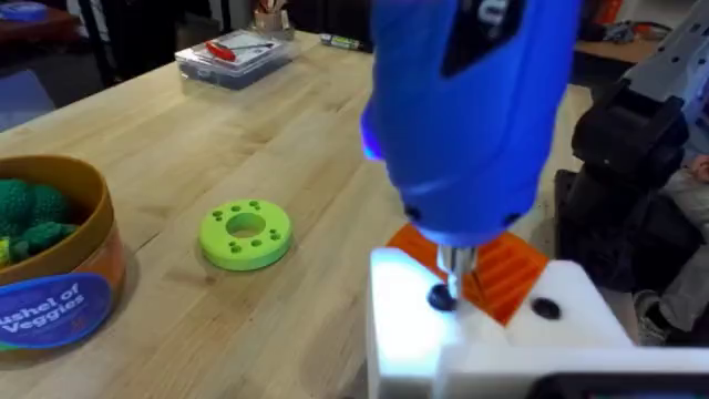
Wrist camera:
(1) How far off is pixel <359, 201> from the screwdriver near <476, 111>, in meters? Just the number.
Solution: 0.388
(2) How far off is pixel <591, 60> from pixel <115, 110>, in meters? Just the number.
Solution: 1.755
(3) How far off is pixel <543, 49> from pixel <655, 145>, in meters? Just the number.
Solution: 0.342
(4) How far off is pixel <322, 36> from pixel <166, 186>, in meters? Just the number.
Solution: 0.650
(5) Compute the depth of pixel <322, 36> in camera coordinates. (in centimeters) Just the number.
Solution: 97.2
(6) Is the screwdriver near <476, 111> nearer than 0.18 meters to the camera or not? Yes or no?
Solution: Yes
